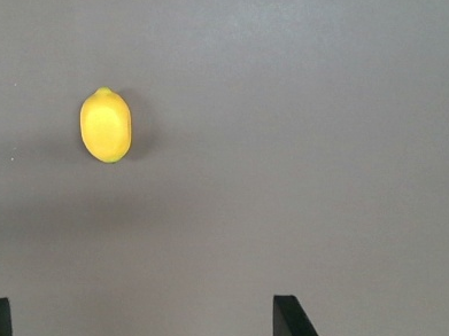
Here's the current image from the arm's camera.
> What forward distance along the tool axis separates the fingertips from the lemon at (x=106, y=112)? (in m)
Close to 0.361 m.
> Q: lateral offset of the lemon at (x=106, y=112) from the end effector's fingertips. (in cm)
I'd say 6.2 cm left.
